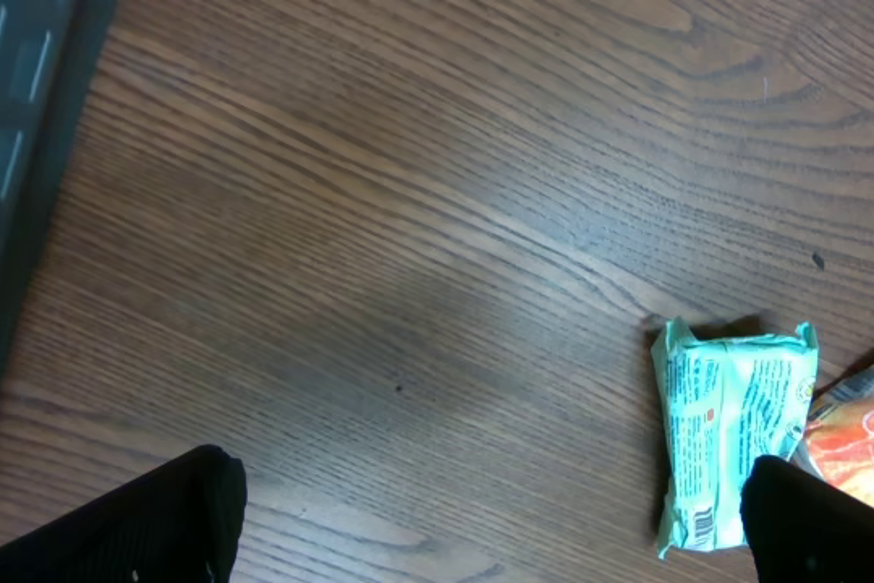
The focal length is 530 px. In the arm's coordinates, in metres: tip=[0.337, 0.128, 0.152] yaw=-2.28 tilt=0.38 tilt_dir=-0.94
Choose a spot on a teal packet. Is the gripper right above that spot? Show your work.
Teal packet: pixel (733, 381)
Spot straight below the gripper: (456, 334)
Offset right in the picture ≈ 0.124 m
Offset up in the picture ≈ -0.017 m
Picture right, in the arm's axes = (cos(yaw), sin(yaw)) = (cos(-2.28), sin(-2.28)) = (-0.651, -0.759)
Picture up, in the arm's axes = (-sin(yaw), cos(yaw)) = (0.759, -0.651)
Move = offset right * picture right + offset up * picture up = 0.124 * (-0.651, -0.759) + (-0.017) * (0.759, -0.651) = (-0.094, -0.083) m
Target = tip + move = (0.337, 0.128) + (-0.094, -0.083) = (0.243, 0.045) m
Length of the move = sqrt((-0.094)^2 + (-0.083)^2) = 0.125 m
Lined up (within 0.02 m)? 0.125 >= 0.02, so no
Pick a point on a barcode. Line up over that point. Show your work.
Barcode: pixel (704, 517)
Spot straight below the gripper: (456, 334)
Offset right in the picture ≈ 0.118 m
Offset up in the picture ≈ -0.086 m
Picture right, in the arm's axes = (cos(yaw), sin(yaw)) = (cos(-2.28), sin(-2.28)) = (-0.651, -0.759)
Picture up, in the arm's axes = (-sin(yaw), cos(yaw)) = (0.759, -0.651)
Move = offset right * picture right + offset up * picture up = 0.118 * (-0.651, -0.759) + (-0.086) * (0.759, -0.651) = (-0.142, -0.034) m
Target = tip + move = (0.337, 0.128) + (-0.142, -0.034) = (0.195, 0.094) m
Length of the move = sqrt((-0.142)^2 + (-0.034)^2) = 0.146 m
Already lined up (within 0.02 m)? 0.146 >= 0.02, so no
